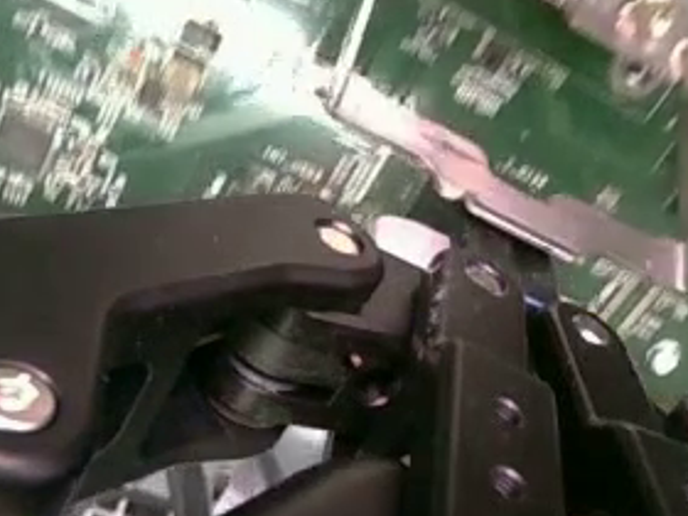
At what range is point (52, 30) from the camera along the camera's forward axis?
0.194m

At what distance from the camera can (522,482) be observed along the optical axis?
0.086 m

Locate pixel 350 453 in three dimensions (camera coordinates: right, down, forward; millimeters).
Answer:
(1, 24, 117)

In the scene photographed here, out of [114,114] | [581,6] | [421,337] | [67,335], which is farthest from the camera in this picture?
[114,114]

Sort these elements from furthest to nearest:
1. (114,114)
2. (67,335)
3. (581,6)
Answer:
(114,114) → (581,6) → (67,335)

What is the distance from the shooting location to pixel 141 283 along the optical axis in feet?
0.308

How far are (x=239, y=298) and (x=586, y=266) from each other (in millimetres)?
127

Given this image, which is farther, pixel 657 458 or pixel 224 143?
pixel 224 143

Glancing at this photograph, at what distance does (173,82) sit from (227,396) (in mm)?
99

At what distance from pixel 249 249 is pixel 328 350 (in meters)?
0.018

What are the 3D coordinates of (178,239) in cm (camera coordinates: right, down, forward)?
(-1.7, -0.2, 10.4)

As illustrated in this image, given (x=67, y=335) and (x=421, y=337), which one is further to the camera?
(x=421, y=337)

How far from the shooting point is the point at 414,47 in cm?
19.0

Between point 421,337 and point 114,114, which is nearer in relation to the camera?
point 421,337

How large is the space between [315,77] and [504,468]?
12.2 centimetres

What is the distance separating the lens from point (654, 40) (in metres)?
0.181

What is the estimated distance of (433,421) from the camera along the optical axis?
0.092m

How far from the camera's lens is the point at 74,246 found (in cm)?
9.5

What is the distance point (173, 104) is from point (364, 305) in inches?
3.65

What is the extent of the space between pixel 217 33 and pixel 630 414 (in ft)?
0.378

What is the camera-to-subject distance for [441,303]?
0.118 meters

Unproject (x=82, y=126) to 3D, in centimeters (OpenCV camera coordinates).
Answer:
(-5.3, -2.7, 20.4)

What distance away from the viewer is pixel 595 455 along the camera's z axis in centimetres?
10.6
